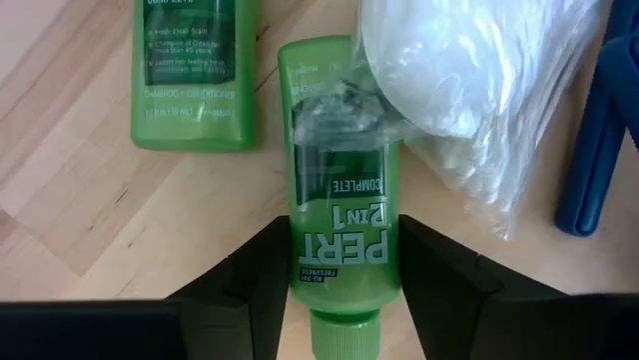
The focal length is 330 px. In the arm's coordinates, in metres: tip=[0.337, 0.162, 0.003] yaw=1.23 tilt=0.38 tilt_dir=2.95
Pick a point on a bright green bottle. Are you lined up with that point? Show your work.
Bright green bottle: pixel (339, 216)
Going straight down, the gripper lands at: (349, 233)
Gap right in the image ≈ -0.003 m
Gap up in the image ≈ 0.008 m
Image right, in the arm's axes = (cos(yaw), sin(yaw)) = (cos(1.23), sin(1.23)) = (0.334, 0.942)
Image up, in the arm's axes = (-sin(yaw), cos(yaw)) = (-0.942, 0.334)
Move = gap right * image right + gap up * image up = -0.003 * (0.334, 0.942) + 0.008 * (-0.942, 0.334) = (-0.009, 0.000) m
Goal = tip + move = (0.337, 0.162) + (-0.009, 0.000) = (0.328, 0.162) m
Distance to move = sqrt((-0.009)^2 + 0.000^2) = 0.009 m
Lined up (within 0.02 m)? 0.009 < 0.02, so yes
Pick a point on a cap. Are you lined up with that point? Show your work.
Cap: pixel (343, 335)
Going straight down, the gripper lands at: (349, 233)
Gap right in the image ≈ -0.002 m
Gap up in the image ≈ -0.026 m
Image right, in the arm's axes = (cos(yaw), sin(yaw)) = (cos(1.23), sin(1.23)) = (0.334, 0.942)
Image up, in the arm's axes = (-sin(yaw), cos(yaw)) = (-0.942, 0.334)
Move = gap right * image right + gap up * image up = -0.002 * (0.334, 0.942) + (-0.026) * (-0.942, 0.334) = (0.024, -0.011) m
Goal = tip + move = (0.337, 0.162) + (0.024, -0.011) = (0.361, 0.151) m
Distance to move = sqrt(0.024^2 + (-0.011)^2) = 0.026 m
Lined up (within 0.02 m)? 0.026 >= 0.02, so no
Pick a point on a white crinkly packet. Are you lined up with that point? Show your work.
White crinkly packet: pixel (469, 90)
Going straight down, the gripper lands at: (349, 233)
Gap right in the image ≈ 0.029 m
Gap up in the image ≈ 0.040 m
Image right, in the arm's axes = (cos(yaw), sin(yaw)) = (cos(1.23), sin(1.23)) = (0.334, 0.942)
Image up, in the arm's axes = (-sin(yaw), cos(yaw)) = (-0.942, 0.334)
Move = gap right * image right + gap up * image up = 0.029 * (0.334, 0.942) + 0.040 * (-0.942, 0.334) = (-0.028, 0.041) m
Goal = tip + move = (0.337, 0.162) + (-0.028, 0.041) = (0.309, 0.203) m
Distance to move = sqrt((-0.028)^2 + 0.041^2) = 0.050 m
Lined up (within 0.02 m)? 0.050 >= 0.02, so no
